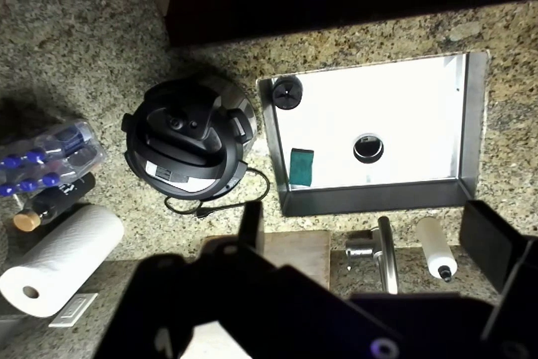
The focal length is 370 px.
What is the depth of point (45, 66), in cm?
89.0
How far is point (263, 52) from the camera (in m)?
0.846
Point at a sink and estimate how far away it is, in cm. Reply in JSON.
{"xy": [372, 197], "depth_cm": 107.9}
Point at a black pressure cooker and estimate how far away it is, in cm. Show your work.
Location: (190, 140)
Opposite edges: (126, 139), (252, 139)
Span in pixels = 252 − 126 = 126 px
Physical span ≈ 24.0 cm
Distance from the camera = focal length × physical span ÷ span in pixels = 370 × 24.0 ÷ 126 = 70.5 cm
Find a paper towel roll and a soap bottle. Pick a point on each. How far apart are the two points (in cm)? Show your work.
Paper towel roll: pixel (65, 260), depth ≈ 88.8 cm
Soap bottle: pixel (434, 245), depth ≈ 90.8 cm
Gap across the image ≈ 90.4 cm
Depth gap = 90.8 − 88.8 = 2.0 cm
Straight-line distance = √(gap across the image² + depth gap²) = √(90.4² + 2.0²) = 90.4 cm
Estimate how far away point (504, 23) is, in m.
0.782
